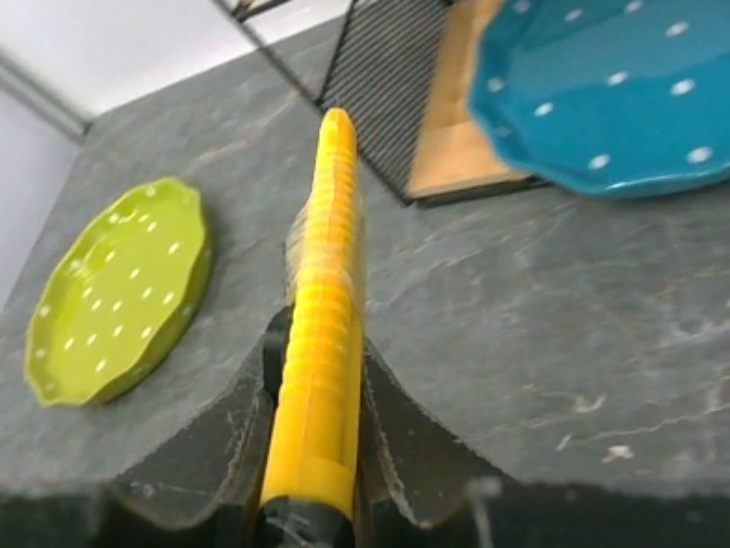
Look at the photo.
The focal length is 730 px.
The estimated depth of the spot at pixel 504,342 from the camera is thirty-five centimetres.
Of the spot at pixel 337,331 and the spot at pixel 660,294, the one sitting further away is the spot at pixel 660,294.
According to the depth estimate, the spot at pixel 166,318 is forty-nine centimetres from the camera.
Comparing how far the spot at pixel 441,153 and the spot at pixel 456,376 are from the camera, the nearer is the spot at pixel 456,376.
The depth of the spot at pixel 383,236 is forty-three centimetres.
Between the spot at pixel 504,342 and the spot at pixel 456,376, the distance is three centimetres.
